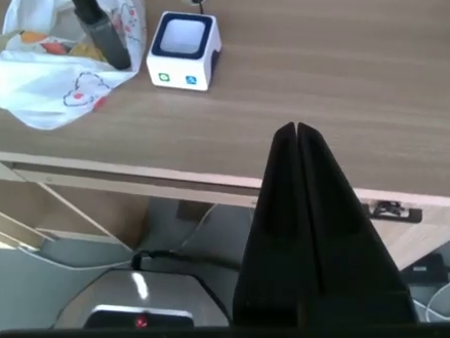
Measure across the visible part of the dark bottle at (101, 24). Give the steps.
Actual span ≈ 3.8 cm
Endpoints: (87, 33), (109, 20)
Span in the image = sqrt((109 - 87)^2 + (33 - 20)^2) = 26 px
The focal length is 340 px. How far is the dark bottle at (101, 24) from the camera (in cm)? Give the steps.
Distance from the camera = focal length * actual span / span in the image = 340 * 3.8 / 26 = 49.7 cm
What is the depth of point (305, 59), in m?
0.601
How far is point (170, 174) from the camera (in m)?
0.490
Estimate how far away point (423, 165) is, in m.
0.496
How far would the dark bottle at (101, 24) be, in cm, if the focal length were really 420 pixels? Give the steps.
Distance from the camera = focal length * actual span / span in the image = 420 * 3.8 / 26 = 61.4 cm
